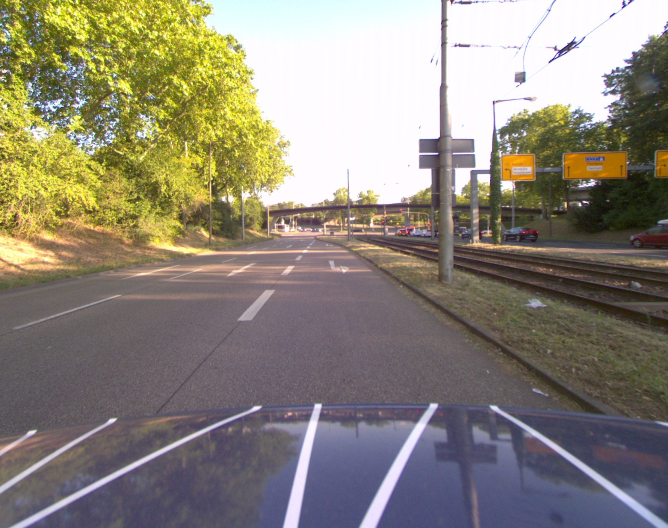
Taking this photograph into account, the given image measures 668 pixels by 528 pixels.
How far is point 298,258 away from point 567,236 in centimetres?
3927

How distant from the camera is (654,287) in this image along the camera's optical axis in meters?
9.13

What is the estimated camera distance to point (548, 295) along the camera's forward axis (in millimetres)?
7921

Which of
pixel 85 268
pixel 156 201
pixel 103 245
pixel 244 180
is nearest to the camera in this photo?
pixel 85 268

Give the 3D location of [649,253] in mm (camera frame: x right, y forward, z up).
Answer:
(17466, 19968, 652)

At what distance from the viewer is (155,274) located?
46.0 feet

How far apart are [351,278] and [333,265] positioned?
156 inches

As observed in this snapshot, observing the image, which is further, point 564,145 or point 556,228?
point 556,228

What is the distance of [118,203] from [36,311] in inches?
702

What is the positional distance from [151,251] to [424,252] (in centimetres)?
1803

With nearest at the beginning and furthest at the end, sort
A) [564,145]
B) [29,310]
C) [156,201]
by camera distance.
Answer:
[29,310] → [156,201] → [564,145]

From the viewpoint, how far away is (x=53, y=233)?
17623mm

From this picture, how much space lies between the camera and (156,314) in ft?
23.3

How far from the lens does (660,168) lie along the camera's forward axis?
26.0 m

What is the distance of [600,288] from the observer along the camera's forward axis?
950cm

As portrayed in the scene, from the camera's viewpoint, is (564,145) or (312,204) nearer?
(564,145)

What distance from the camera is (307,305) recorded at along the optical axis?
7600 mm

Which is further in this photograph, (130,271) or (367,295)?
(130,271)

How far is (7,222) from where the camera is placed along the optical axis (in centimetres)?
1489

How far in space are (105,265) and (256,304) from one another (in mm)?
12067

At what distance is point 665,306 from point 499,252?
14.3 m

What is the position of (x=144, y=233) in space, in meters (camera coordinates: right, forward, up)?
(-13.40, 23.32, 2.12)

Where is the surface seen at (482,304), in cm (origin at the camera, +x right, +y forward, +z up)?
(274, 659, -73)
